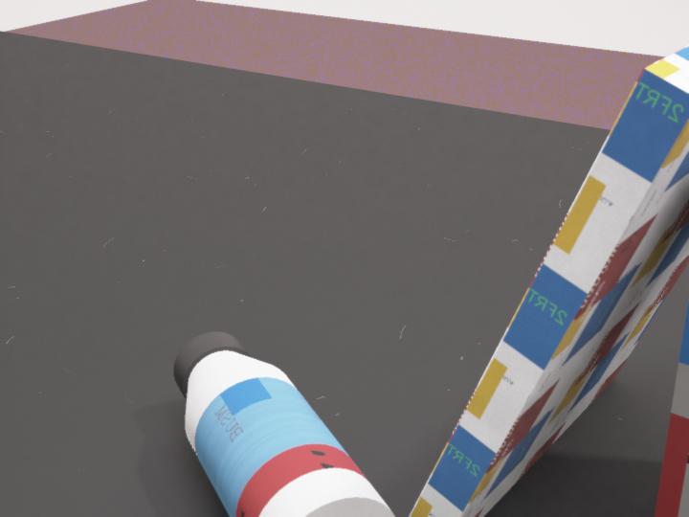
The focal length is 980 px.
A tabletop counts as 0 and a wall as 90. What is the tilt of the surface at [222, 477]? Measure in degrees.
75

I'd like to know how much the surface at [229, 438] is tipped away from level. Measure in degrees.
46

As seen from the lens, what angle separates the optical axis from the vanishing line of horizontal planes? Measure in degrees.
25

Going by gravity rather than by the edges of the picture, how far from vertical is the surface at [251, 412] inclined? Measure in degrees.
73

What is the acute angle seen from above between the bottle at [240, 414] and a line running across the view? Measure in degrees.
65

